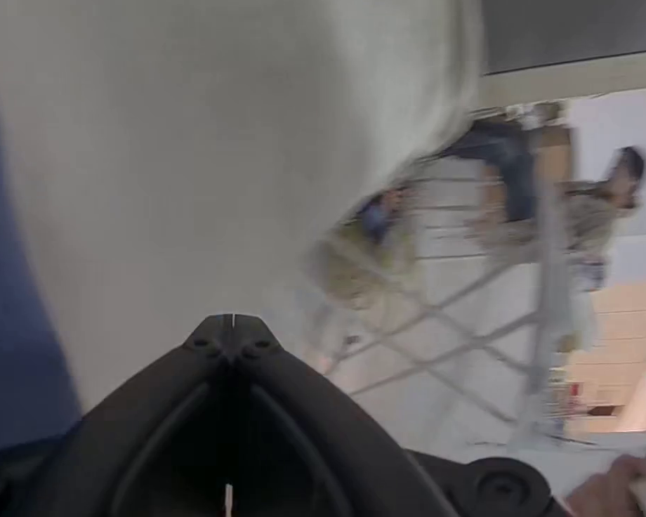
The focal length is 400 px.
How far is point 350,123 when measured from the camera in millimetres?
230

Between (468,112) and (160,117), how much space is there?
1.329ft

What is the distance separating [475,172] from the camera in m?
1.872

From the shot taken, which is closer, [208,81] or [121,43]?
[121,43]

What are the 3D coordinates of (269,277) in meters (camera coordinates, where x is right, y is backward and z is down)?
(-0.026, -0.198, 0.010)

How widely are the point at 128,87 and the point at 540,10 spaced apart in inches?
17.91

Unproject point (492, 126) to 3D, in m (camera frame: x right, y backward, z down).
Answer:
(0.792, -1.663, -0.545)

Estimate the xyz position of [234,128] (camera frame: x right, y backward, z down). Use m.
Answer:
(-0.036, -0.154, -0.053)

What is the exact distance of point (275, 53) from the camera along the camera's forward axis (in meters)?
0.162

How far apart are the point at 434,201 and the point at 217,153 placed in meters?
1.952

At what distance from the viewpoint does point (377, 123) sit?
26.1cm

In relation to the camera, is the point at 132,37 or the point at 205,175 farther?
the point at 205,175

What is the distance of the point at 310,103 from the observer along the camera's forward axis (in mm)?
191

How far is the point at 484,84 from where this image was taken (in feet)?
1.461

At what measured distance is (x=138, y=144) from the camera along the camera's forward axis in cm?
11.9

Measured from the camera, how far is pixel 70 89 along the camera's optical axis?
9.2 cm

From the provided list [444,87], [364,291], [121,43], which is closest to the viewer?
[121,43]

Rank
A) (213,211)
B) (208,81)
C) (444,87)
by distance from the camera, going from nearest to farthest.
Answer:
(208,81), (213,211), (444,87)

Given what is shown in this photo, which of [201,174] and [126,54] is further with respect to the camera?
[201,174]

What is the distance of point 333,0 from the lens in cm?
19.3

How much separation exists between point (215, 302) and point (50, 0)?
0.437ft

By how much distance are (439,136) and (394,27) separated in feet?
0.494

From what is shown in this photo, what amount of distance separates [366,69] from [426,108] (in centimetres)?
12.0
